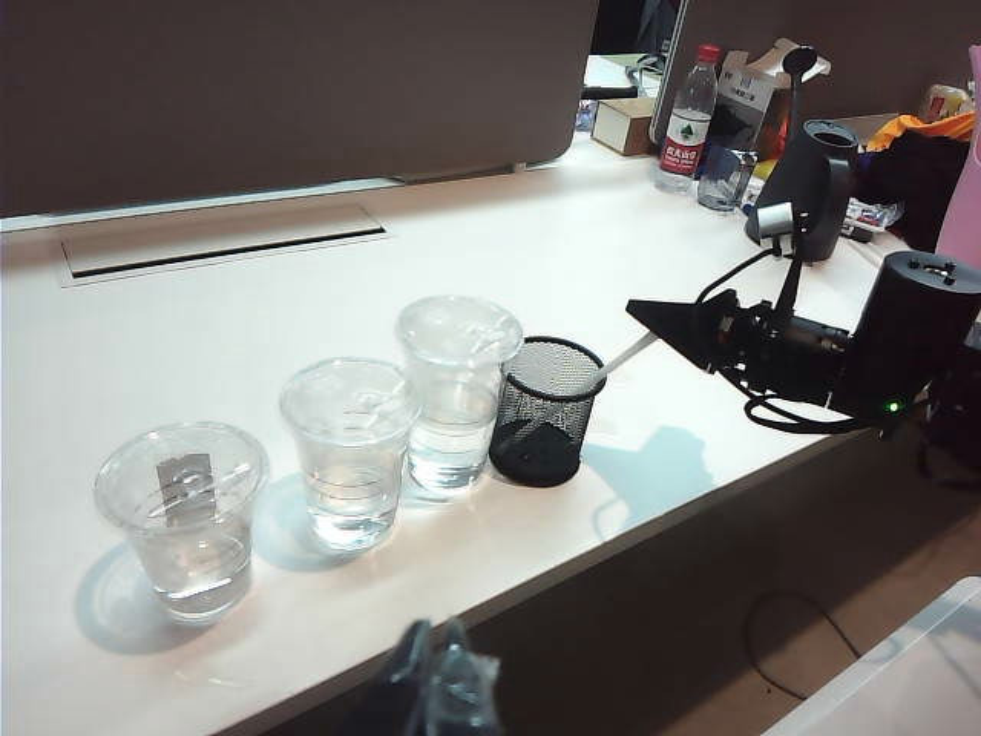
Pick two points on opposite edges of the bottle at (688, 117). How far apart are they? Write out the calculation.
Physical size ≈ 6.1 cm
Endpoints: (672, 113), (708, 123)
Size in the image = √((708 - 672)² + (123 - 113)²) = 37 px
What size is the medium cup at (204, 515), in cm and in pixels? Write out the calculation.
Physical size ≈ 12.1 cm
Endpoints: (149, 432), (249, 581)
Size in the image = √((249 - 149)² + (581 - 432)²) = 179 px
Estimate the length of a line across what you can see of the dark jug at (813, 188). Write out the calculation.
Physical size ≈ 12.0 cm
Endpoints: (774, 169), (847, 205)
Size in the image = √((847 - 774)² + (205 - 169)²) = 81 px
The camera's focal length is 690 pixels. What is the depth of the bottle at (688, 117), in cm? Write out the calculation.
Distance from the camera = focal length × physical size / size in the image = 690 × 6.1 / 37 = 113.8 cm
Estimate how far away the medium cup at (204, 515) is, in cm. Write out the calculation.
Distance from the camera = focal length × physical size / size in the image = 690 × 12.1 / 179 = 46.6 cm
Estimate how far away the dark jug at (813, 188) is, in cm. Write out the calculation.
Distance from the camera = focal length × physical size / size in the image = 690 × 12.0 / 81 = 102.2 cm
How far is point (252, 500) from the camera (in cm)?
42.6
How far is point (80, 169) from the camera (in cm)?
83.3
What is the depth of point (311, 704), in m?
0.441
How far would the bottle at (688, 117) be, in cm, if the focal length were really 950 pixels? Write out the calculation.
Distance from the camera = focal length × physical size / size in the image = 950 × 6.1 / 37 = 156.6 cm
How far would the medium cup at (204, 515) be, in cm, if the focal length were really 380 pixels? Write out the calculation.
Distance from the camera = focal length × physical size / size in the image = 380 × 12.1 / 179 = 25.7 cm
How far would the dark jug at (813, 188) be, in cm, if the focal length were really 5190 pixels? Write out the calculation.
Distance from the camera = focal length × physical size / size in the image = 5190 × 12.0 / 81 = 768.9 cm
